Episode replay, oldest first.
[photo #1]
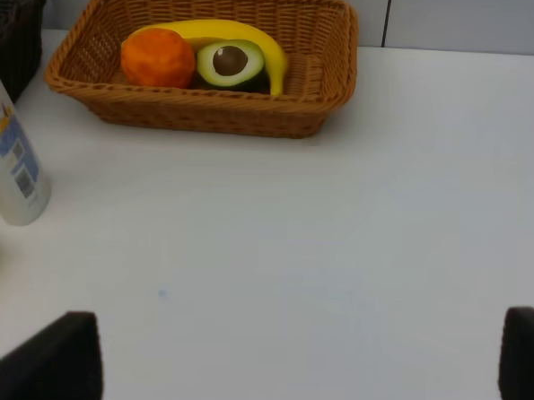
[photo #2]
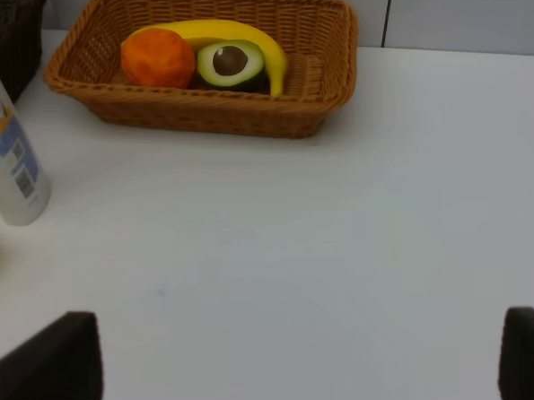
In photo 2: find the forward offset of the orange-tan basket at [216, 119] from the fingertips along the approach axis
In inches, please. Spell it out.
Seventeen inches.
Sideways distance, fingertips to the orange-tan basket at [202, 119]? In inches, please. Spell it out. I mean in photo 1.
Left three inches.
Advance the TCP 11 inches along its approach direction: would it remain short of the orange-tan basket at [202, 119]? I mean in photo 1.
Yep.
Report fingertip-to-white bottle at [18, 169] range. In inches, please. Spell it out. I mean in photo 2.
Sixteen inches.
